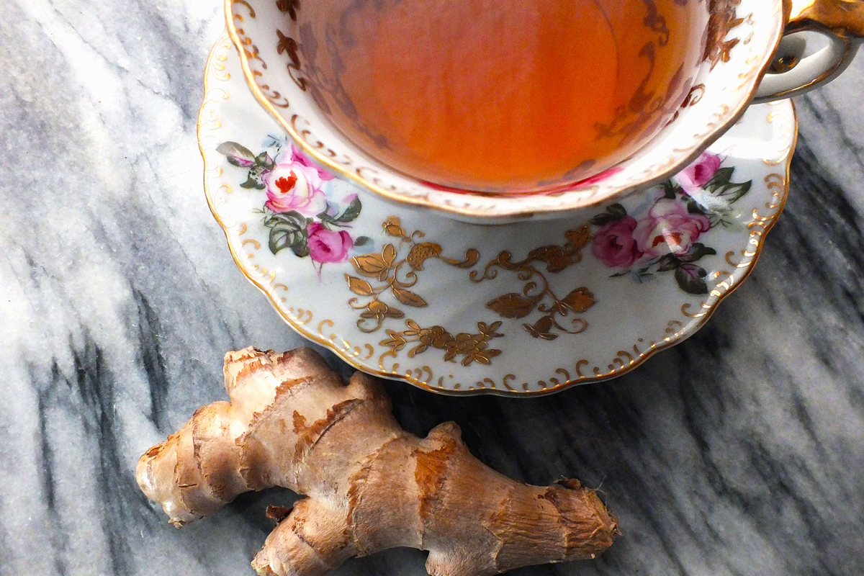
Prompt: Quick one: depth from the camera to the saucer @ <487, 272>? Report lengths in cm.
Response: About 20.9 cm.

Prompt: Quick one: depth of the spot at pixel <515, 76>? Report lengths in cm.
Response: About 20.8 cm.

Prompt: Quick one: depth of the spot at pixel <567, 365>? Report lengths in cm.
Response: About 20.5 cm.

